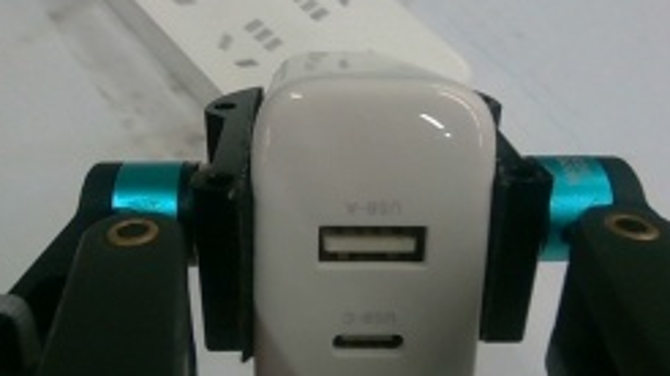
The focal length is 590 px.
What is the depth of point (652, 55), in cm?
28.4
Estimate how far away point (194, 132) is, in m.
0.255
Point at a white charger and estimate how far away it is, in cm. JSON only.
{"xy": [374, 143], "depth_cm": 8.4}
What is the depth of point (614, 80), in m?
0.276
